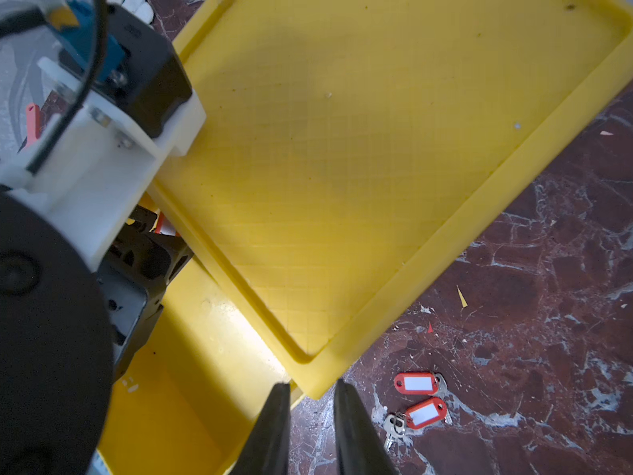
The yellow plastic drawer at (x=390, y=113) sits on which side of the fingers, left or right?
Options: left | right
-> right
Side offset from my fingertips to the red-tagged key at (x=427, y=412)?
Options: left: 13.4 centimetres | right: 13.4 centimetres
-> right: 13.4 centimetres
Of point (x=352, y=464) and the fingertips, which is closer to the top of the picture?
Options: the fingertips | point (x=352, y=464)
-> the fingertips
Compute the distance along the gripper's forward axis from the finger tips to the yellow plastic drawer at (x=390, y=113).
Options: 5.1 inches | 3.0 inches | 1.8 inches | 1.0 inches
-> 3.0 inches
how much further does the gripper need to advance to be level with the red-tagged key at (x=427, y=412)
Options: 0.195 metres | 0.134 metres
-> 0.134 metres
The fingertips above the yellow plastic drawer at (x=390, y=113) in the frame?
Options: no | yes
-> no
